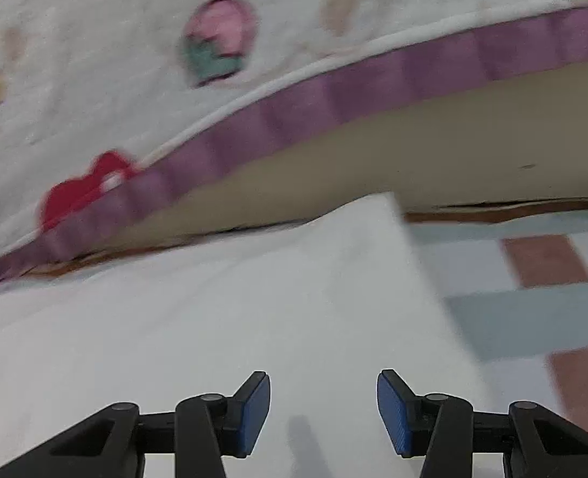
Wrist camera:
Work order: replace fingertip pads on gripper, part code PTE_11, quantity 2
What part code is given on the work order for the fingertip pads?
PTE_11
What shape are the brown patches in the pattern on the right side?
Square or rectangular
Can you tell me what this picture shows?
A black gripper with blue pads on its fingertips is held over a plain white cloth, with patterned fabrics around it.
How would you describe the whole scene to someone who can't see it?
A plain white cloth fills much of the view, lying beside a checked surface in brown, white and bluish grey. Behind it is a beige band, and above that hangs a white fabric with a purple border and pink, red and green designs. Two black gripper fingers with blue pads reach in from the bottom.
Can you see whether the surface at <451, 108> or the checked sheet @ <570, 315> is farther from the camera?
the surface at <451, 108>
